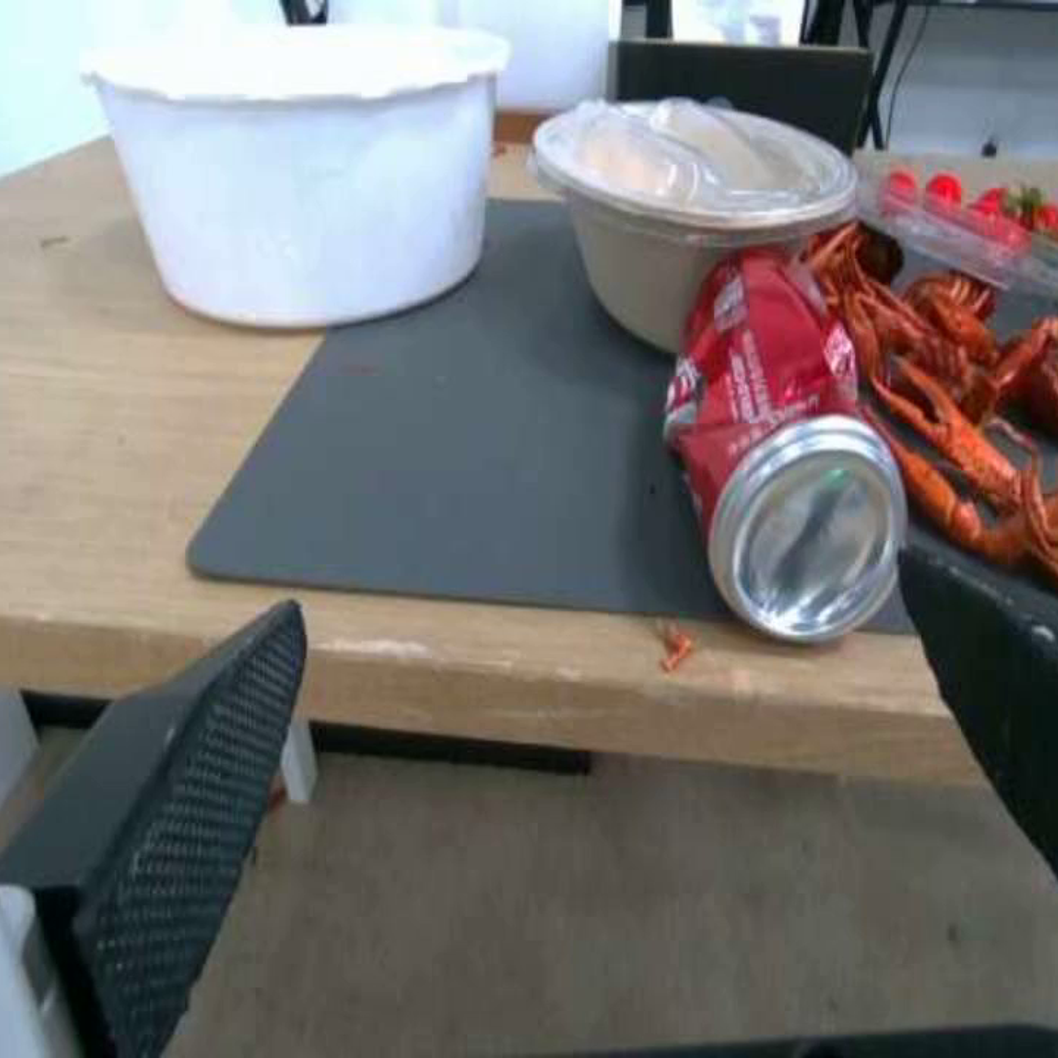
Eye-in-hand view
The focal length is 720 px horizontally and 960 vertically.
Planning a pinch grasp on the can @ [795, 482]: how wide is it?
5 cm
